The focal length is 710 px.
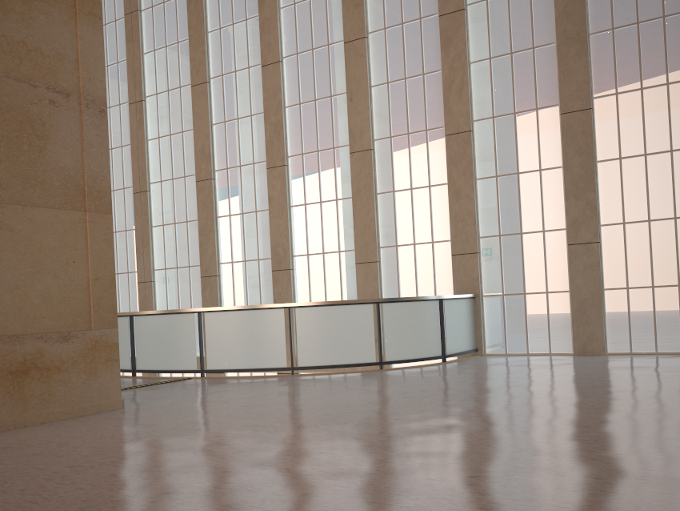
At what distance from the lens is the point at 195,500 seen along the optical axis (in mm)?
6146

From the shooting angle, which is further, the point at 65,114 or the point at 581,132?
the point at 581,132

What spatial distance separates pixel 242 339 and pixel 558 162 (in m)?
9.68

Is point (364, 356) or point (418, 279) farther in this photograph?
point (418, 279)

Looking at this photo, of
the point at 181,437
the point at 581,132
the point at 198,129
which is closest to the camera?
the point at 181,437

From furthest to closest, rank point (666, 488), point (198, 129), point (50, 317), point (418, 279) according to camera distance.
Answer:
point (198, 129) > point (418, 279) > point (50, 317) > point (666, 488)

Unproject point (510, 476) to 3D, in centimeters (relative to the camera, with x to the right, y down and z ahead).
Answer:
(157, 203, 644)

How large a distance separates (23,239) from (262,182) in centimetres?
1375

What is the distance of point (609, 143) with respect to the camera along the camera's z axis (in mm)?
18712

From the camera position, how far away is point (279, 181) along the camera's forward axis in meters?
24.1

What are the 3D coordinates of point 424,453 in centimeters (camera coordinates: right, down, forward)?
(92, 215, 759)

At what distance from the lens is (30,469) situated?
7.77 m

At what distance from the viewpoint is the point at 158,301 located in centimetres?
2717

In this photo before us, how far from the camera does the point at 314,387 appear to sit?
14.4 m

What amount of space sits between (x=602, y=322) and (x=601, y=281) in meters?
1.06

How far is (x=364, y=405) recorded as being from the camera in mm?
11437

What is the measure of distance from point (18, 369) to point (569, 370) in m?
10.8

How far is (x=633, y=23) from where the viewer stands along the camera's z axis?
1850 cm

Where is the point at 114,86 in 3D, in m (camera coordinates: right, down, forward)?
(-9.03, -6.73, 28.75)

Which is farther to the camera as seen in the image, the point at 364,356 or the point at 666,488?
the point at 364,356

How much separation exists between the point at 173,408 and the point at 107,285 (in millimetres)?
2510

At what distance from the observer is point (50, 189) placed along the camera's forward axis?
466 inches

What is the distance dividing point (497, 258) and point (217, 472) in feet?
47.2
